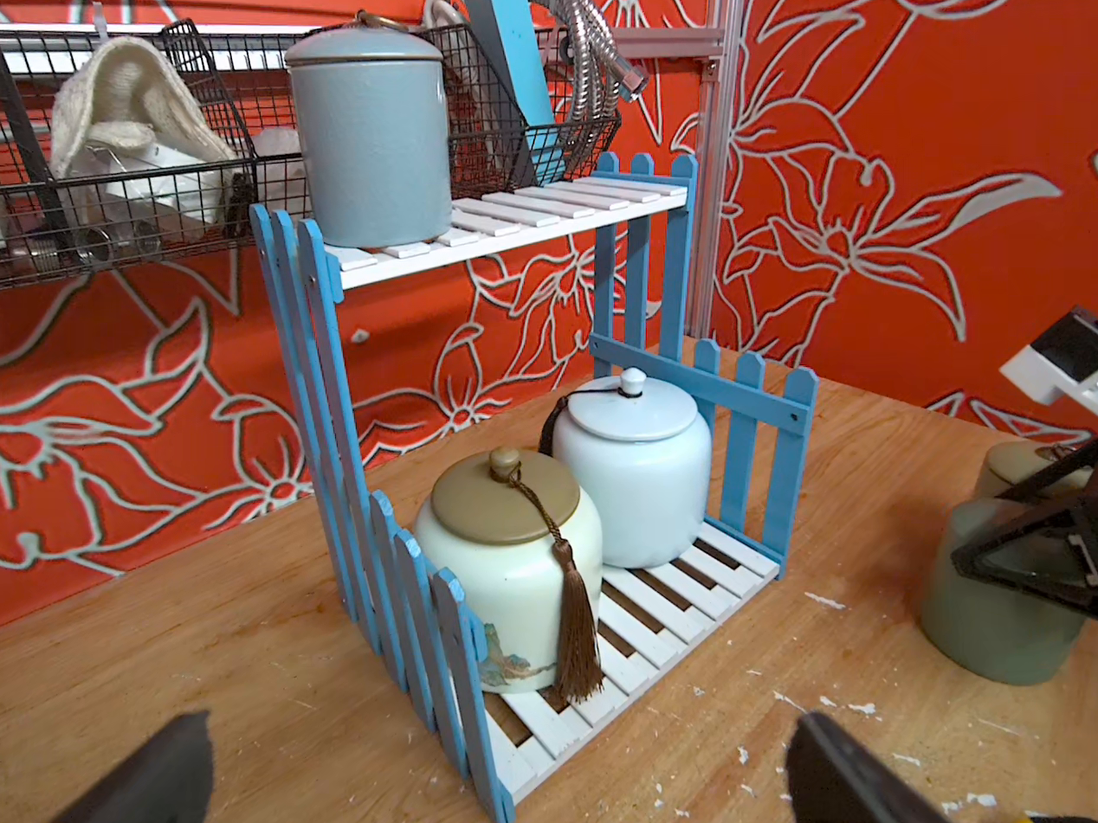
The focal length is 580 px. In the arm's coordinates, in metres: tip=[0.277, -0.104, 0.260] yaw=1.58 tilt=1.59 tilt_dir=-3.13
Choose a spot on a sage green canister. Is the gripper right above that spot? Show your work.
Sage green canister: at (1001, 618)
Spot straight below the gripper: below the image
Offset right in the image ≈ 0.309 m
Offset up in the image ≈ 0.217 m
Image right, in the arm's axes = (cos(yaw), sin(yaw)) = (cos(1.58), sin(1.58)) = (-0.009, 1.000)
Image up, in the arm's axes = (-sin(yaw), cos(yaw)) = (-1.000, -0.009)
Move = offset right * image right + offset up * image up = 0.309 * (-0.009, 1.000) + 0.217 * (-1.000, -0.009) = (-0.220, 0.307) m
Goal = tip + move = (0.277, -0.104) + (-0.220, 0.307) = (0.057, 0.203) m
Distance to move = sqrt((-0.220)^2 + 0.307^2) = 0.378 m
Lined up (within 0.02 m)? 0.378 >= 0.02, so no
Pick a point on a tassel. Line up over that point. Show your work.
Tassel: at (579, 639)
Spot straight below the gripper: below the image
Offset right in the image ≈ 0.039 m
Offset up in the image ≈ 0.193 m
Image right, in the arm's axes = (cos(yaw), sin(yaw)) = (cos(1.58), sin(1.58)) = (-0.009, 1.000)
Image up, in the arm's axes = (-sin(yaw), cos(yaw)) = (-1.000, -0.009)
Move = offset right * image right + offset up * image up = 0.039 * (-0.009, 1.000) + 0.193 * (-1.000, -0.009) = (-0.193, 0.037) m
Goal = tip + move = (0.277, -0.104) + (-0.193, 0.037) = (0.084, -0.067) m
Distance to move = sqrt((-0.193)^2 + 0.037^2) = 0.197 m
Already lined up (within 0.02 m)? 0.197 >= 0.02, so no
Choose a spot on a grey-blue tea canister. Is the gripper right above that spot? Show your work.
Grey-blue tea canister: at (374, 151)
Spot straight below the gripper: below the image
Offset right in the image ≈ -0.051 m
Offset up in the image ≈ 0.240 m
Image right, in the arm's axes = (cos(yaw), sin(yaw)) = (cos(1.58), sin(1.58)) = (-0.009, 1.000)
Image up, in the arm's axes = (-sin(yaw), cos(yaw)) = (-1.000, -0.009)
Move = offset right * image right + offset up * image up = -0.051 * (-0.009, 1.000) + 0.240 * (-1.000, -0.009) = (-0.240, -0.053) m
Goal = tip + move = (0.277, -0.104) + (-0.240, -0.053) = (0.037, -0.157) m
Distance to move = sqrt((-0.240)^2 + (-0.053)^2) = 0.246 m
Lined up (within 0.02 m)? 0.246 >= 0.02, so no
